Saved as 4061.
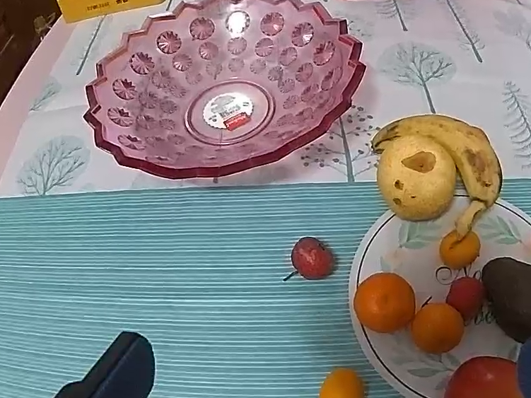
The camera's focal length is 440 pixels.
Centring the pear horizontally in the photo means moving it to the left.
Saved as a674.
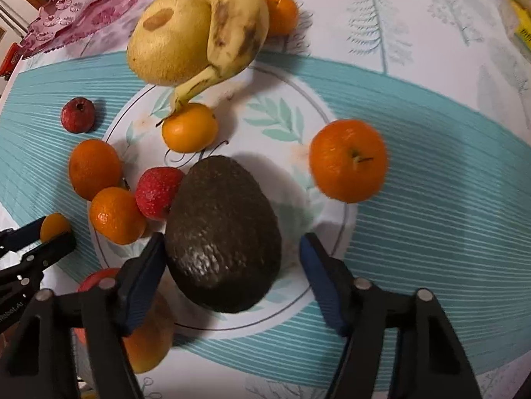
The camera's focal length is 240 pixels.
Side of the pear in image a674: left.
